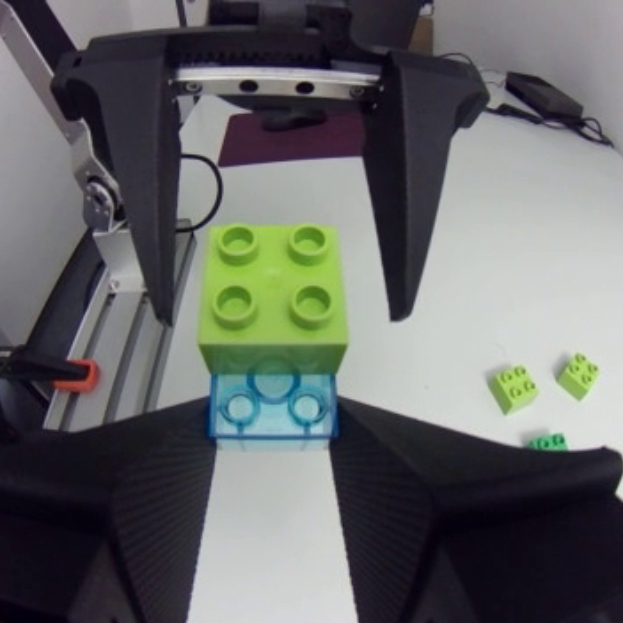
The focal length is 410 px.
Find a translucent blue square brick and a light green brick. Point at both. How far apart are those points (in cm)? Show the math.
Translucent blue square brick: pixel (272, 410), depth ~ 9.4 cm
Light green brick: pixel (272, 300), depth ~ 9.1 cm
Offset across the image ~ 2.6 cm
Depth offset = 9.4 - 9.1 = 0.3 cm
Straight-line distance = sqrt(offset across the image**2 + depth offset**2) = sqrt(2.6**2 + 0.3**2) = 2.6 cm
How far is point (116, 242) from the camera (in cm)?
36.2
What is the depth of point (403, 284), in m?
0.110
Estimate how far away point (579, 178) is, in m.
0.546
